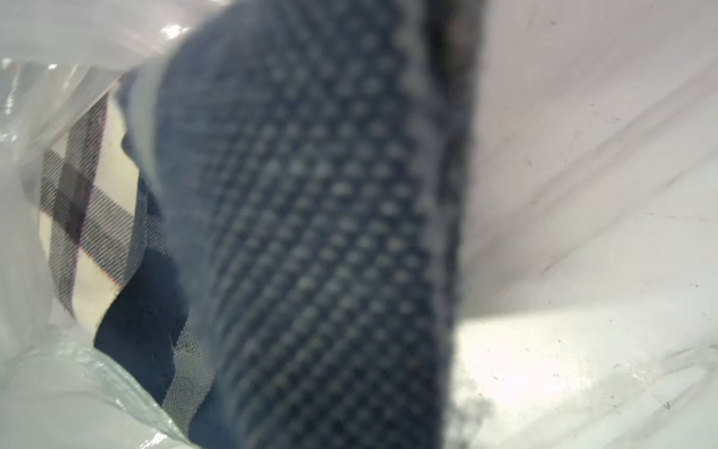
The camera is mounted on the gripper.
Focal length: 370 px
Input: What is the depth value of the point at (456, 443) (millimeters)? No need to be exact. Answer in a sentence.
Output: The camera is separated from the point at (456, 443) by 304 millimetres.
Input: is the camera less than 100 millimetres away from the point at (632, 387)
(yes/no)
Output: No
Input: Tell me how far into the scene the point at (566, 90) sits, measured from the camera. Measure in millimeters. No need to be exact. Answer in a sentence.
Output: The depth of the point at (566, 90) is 248 millimetres.
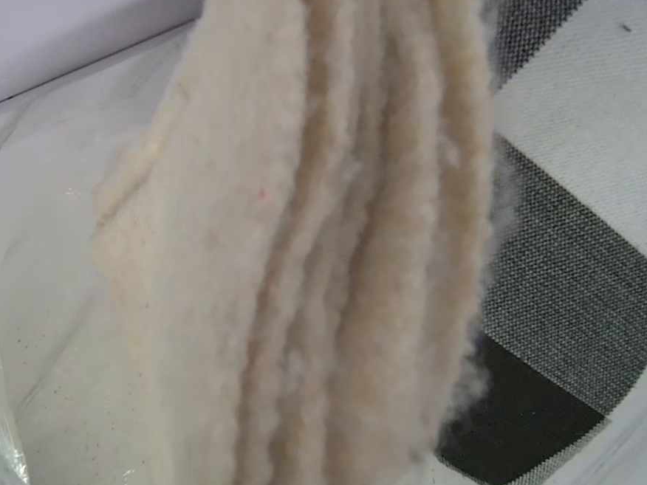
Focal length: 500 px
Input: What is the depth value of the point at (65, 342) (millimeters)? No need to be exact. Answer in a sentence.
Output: The camera is separated from the point at (65, 342) by 369 millimetres.
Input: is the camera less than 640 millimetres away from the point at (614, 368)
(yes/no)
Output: Yes
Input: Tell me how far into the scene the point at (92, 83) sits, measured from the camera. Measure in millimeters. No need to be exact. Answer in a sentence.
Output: The depth of the point at (92, 83) is 391 millimetres.
